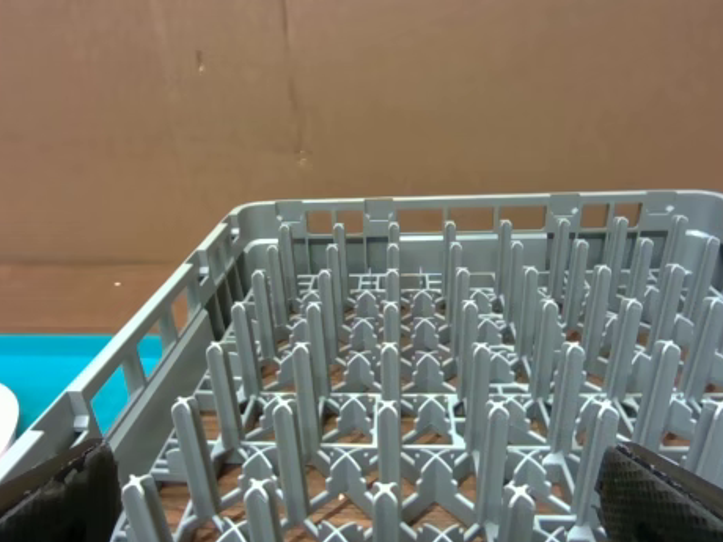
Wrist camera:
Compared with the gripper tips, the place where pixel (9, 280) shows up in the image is higher.
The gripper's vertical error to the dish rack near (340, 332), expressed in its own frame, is 0.167 m down.
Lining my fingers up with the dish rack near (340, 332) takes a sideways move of 0.019 m left.
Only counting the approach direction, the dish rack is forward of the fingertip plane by 0.335 m.
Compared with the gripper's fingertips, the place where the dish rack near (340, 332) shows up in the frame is higher.
